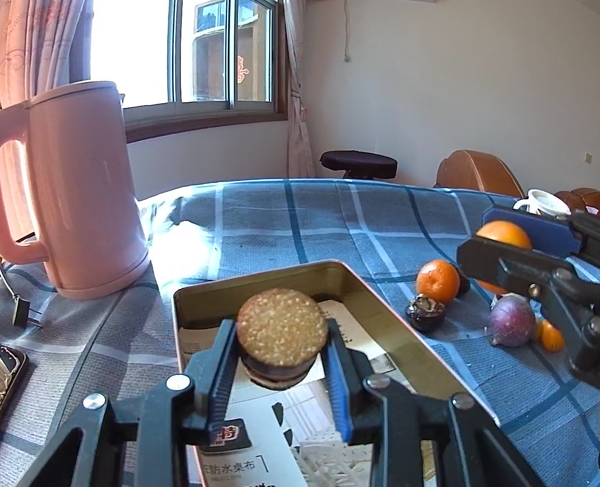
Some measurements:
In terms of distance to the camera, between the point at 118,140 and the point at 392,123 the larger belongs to the point at 392,123.
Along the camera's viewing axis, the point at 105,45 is 76 centimetres out.
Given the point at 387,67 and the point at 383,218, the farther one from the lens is the point at 387,67.
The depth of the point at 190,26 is 117 centimetres.
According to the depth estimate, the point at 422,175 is 236 centimetres from the camera.
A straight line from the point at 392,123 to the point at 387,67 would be 52 centimetres long.
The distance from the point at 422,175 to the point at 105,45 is 247 centimetres.
